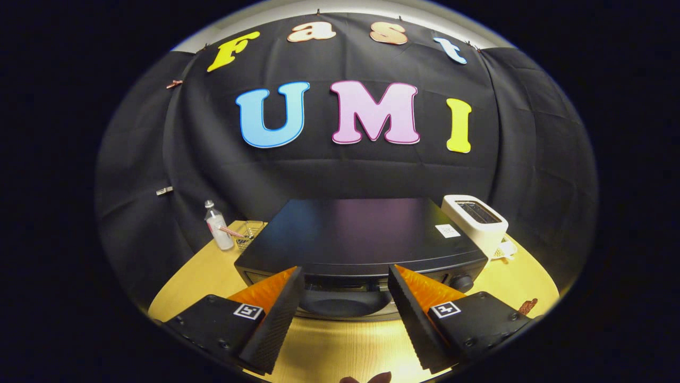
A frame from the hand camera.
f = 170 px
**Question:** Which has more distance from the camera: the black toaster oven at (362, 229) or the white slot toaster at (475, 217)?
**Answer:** The white slot toaster.

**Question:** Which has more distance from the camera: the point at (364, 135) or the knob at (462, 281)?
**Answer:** The point at (364, 135).

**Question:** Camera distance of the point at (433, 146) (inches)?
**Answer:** I'd estimate 25.2 in.

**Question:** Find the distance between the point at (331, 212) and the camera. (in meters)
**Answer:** I'd estimate 0.295 m.

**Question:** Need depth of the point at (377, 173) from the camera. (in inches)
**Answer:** 26.7 in, roughly.

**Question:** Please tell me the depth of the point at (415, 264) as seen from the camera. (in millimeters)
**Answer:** 168 mm or so.

